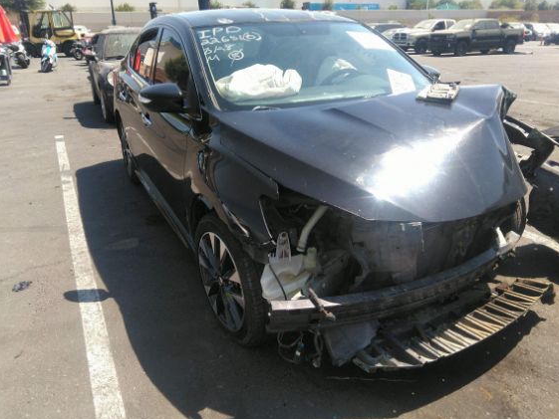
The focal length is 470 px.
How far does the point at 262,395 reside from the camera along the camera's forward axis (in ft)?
8.27

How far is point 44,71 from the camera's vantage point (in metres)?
19.7

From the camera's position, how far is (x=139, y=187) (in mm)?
5858

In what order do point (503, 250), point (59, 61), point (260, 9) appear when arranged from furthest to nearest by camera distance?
point (59, 61)
point (260, 9)
point (503, 250)

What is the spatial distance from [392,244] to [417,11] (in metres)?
79.4

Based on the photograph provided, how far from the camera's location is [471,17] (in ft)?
234

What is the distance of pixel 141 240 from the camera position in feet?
14.6

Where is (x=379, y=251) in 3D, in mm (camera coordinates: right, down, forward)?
(499, 210, 2320)

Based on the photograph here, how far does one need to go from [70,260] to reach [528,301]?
11.8ft

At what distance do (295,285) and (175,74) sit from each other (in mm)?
1960

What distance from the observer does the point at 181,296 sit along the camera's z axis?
11.5 feet

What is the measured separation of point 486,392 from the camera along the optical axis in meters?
2.47

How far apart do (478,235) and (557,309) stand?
1143 millimetres

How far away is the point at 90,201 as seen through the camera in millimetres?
5426

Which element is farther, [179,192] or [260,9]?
[260,9]

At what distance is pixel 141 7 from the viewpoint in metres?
73.9

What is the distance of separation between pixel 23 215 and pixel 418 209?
4.48 m

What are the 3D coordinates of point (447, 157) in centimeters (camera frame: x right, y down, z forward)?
(90, -28, 249)

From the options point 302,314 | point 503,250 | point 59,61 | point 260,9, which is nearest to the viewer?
point 302,314

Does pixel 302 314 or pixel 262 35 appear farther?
pixel 262 35

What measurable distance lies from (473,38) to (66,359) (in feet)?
95.4

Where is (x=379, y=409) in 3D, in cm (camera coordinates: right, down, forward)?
(52, 104, 240)
